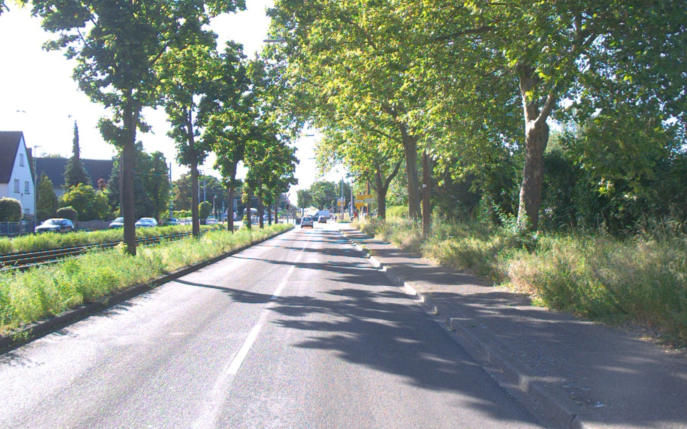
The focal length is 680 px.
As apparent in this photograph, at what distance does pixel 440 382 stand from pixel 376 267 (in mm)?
13978

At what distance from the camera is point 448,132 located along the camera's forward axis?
2093cm

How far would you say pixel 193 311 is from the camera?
10818 mm

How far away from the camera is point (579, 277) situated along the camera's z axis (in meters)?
10.2

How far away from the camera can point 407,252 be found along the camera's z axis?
2585cm

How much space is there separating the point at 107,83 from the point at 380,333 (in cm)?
1033

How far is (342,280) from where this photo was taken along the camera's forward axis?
16.0m

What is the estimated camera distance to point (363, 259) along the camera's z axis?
2458 centimetres

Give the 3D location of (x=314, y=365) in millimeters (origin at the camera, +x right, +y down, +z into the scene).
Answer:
(-299, 1475, 6902)

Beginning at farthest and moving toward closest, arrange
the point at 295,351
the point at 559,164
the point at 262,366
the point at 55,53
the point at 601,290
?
the point at 559,164 → the point at 55,53 → the point at 601,290 → the point at 295,351 → the point at 262,366

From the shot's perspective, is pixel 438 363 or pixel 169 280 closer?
pixel 438 363

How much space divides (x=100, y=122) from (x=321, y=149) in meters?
40.5

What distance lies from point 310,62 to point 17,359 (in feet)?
38.0

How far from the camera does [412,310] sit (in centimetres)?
1108

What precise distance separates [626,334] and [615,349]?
92 centimetres

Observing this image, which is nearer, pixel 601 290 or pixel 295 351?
pixel 295 351

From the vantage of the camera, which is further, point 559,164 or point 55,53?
point 559,164

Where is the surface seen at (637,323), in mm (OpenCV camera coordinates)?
(3651, 1292, 8433)

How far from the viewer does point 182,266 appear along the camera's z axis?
1837cm

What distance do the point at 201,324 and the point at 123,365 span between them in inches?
101

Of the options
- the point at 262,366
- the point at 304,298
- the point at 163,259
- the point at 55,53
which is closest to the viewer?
the point at 262,366

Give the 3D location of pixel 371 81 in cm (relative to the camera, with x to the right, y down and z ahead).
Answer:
(70, -317, 1699)

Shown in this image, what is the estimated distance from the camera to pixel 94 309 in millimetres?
10678
